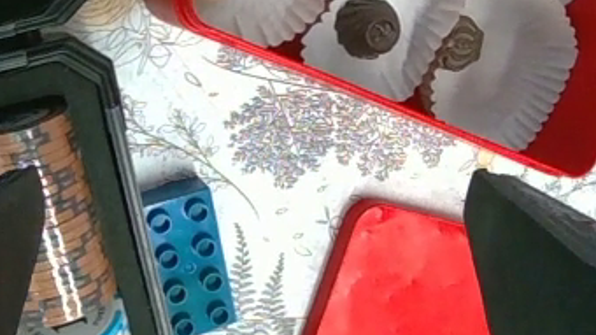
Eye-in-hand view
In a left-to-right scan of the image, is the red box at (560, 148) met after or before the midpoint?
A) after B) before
A) after

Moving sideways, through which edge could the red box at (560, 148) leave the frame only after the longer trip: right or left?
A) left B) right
A) left

